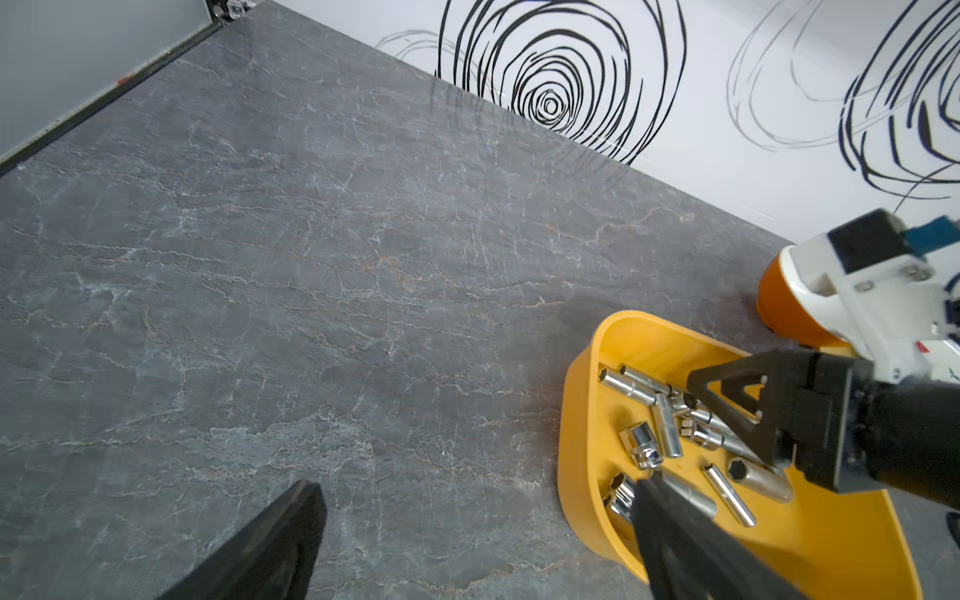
(1) In this image, how far are the gripper's fingertips from the slim socket at (611,378)?
[1] 70 cm [2] 122 cm [3] 40 cm [4] 23 cm
Solution: 4
(2) In this wrist-cam shot, is the long socket at (725,490) on the left or the right side of the fingers?
[1] left [2] right
Solution: 2
(3) Along the approach axis, how far is the long socket at (725,490) ahead of the jaws?
[1] 6 cm [2] 12 cm [3] 3 cm
Solution: 2
